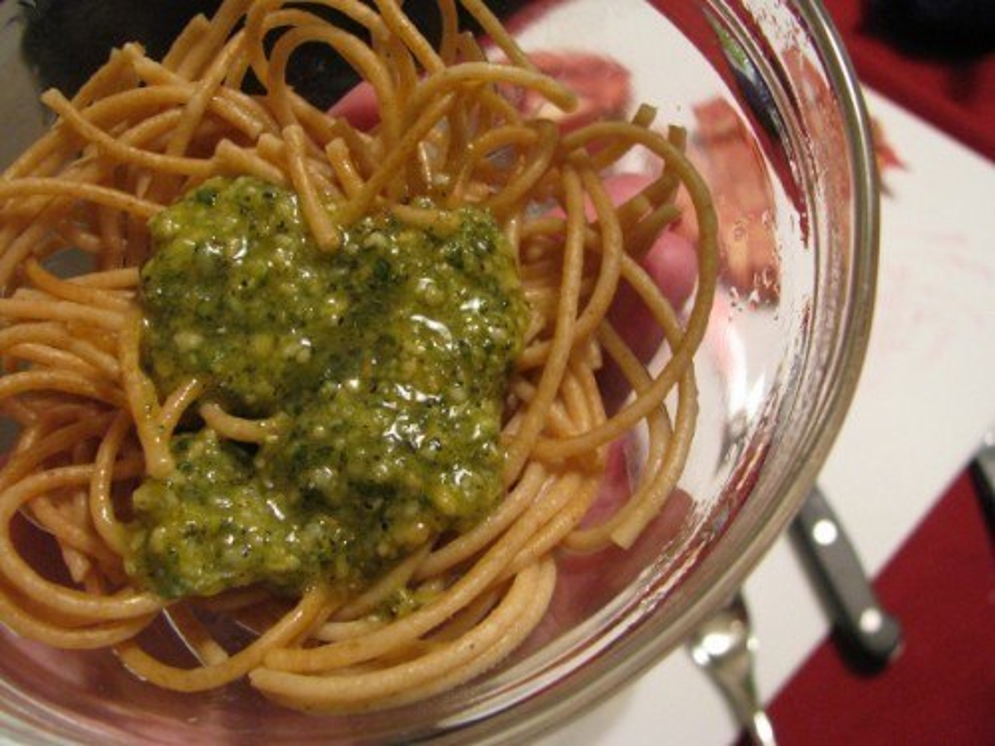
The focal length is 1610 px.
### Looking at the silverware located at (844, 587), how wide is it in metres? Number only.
0.017

